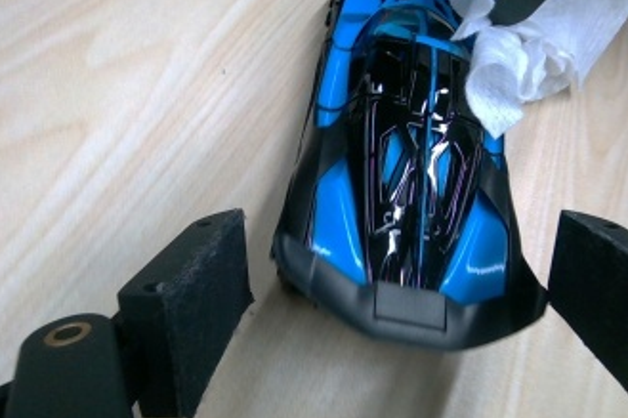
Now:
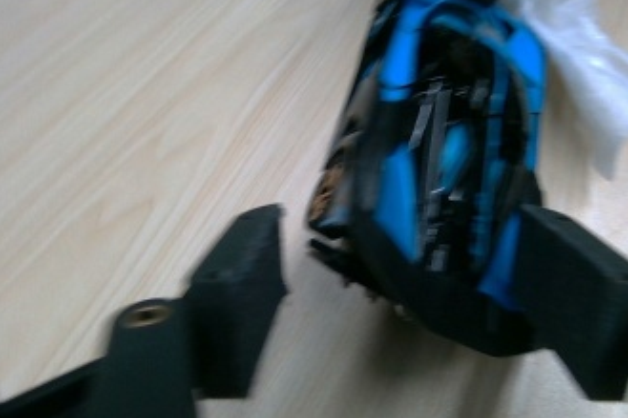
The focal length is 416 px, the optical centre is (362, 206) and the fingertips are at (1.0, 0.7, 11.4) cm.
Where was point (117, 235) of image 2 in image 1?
[29, 164]
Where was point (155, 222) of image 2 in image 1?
[92, 154]
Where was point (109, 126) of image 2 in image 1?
[0, 0]
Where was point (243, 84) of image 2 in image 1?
out of view
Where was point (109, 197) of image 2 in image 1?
[11, 106]
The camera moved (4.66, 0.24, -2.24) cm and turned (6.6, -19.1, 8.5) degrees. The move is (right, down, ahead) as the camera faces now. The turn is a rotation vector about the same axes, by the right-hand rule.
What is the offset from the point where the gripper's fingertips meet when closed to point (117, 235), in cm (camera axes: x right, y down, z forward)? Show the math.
Same point in image 1: (29, 164)
Lens distortion: small
Without the rotation = (29, 164) rotated by (-6.6, 19.1, -8.5) degrees = (215, 247)
Parallax in x = 215 - 117 = 98 px
Pixels from centre = 215 - 362 = -147 px
Depth = (focal length × move right - pixels from centre × move ahead) / parallax = (416 × 4.66 - (-147) × (-2.24)) / 98 = (1938.56 - 329.28) / 98 = 1609.28 / 98 = 16.4 cm
Right of the camera ≈ -9.8 cm
Down from the camera ≈ 1.2 cm
Offset = (right, down, depth) - fingertips = (-9.8, 1.2, 16.4) - (1.0, 0.7, 11.4) = (-10.8, 0.5, 5.0) cm
Between the fingers? no
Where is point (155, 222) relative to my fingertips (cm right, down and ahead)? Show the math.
Same point in image 1: (92, 154)
Lens distortion: small
Without the rotation = (92, 154) rotated by (-6.6, 19.1, -8.5) degrees = (259, 232)
Parallax in x = 259 - 155 = 104 px
Pixels from centre = 259 - 362 = -103 px
Depth = (focal length × move right - pixels from centre × move ahead) / parallax = (416 × 4.66 - (-103) × (-2.24)) / 104 = (1938.56 - 230.72) / 104 = 1707.84 / 104 = 16.4 cm
Right of the camera = (x - centre x) × depth / focal length = (155 - 362) × 16.4 / 416 = -8.2 cm
Down from the camera = (y - centre y) × depth / focal length = (222 - 206) × 16.4 / 416 = 0.6 cm
Offset = (right, down, depth) - fingertips = (-8.2, 0.6, 16.4) - (1.0, 0.7, 11.4) = (-9.2, -0.1, 5.0) cm
Between the fingers? no
